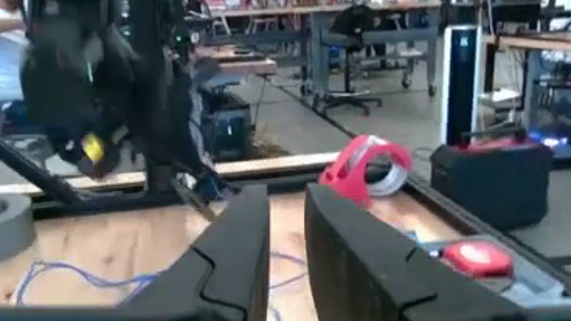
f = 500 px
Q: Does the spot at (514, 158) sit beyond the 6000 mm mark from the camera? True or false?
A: False
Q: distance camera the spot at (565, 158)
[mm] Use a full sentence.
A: The camera depth at the spot at (565, 158) is 3389 mm.
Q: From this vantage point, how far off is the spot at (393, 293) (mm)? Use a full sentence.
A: From the viewpoint of this photo, the spot at (393, 293) is 65 mm away.
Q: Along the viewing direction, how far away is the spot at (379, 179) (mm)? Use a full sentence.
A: Along the camera's viewing axis, the spot at (379, 179) is 827 mm out.
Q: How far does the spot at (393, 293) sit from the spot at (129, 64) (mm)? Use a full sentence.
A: Between the spot at (129, 64) and the spot at (393, 293), the distance is 468 mm.
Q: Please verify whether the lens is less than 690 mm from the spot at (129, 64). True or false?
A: True
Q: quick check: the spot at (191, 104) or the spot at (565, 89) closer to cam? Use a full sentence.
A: Of the two, the spot at (191, 104) and the spot at (565, 89), the one nearest the camera is the spot at (191, 104).
